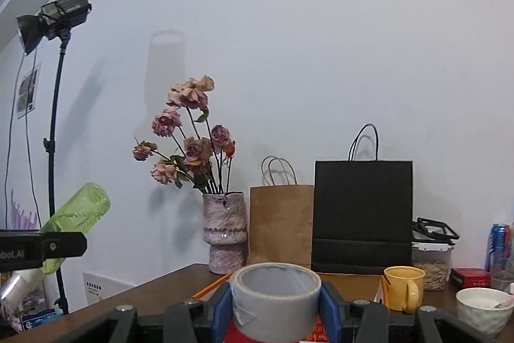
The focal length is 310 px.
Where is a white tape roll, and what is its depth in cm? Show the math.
Position in the image: (290, 314)
Endpoints: (233, 303), (318, 303)
Apparent size = 318 − 233 = 85 px
Actual size ≈ 3.4 cm
Distance from the camera = focal length × actual size / apparent size = 310 × 3.4 / 85 = 12.4 cm
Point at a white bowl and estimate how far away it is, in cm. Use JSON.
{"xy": [484, 319], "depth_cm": 40.8}
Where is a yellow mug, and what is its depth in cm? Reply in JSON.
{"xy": [406, 280], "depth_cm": 58.4}
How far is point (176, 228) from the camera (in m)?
1.088
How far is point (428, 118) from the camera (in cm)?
75.6
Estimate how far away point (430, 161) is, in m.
0.769
